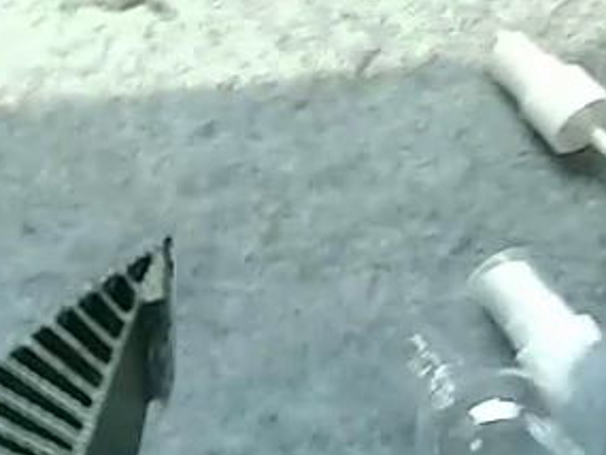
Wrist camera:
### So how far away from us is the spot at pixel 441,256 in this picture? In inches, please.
11.4 inches

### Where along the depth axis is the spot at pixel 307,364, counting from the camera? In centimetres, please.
28.1 centimetres

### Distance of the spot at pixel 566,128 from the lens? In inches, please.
11.4 inches

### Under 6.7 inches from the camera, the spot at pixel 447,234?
no

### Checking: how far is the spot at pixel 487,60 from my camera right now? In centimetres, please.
31.6 centimetres

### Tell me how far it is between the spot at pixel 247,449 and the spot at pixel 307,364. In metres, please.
0.029 metres

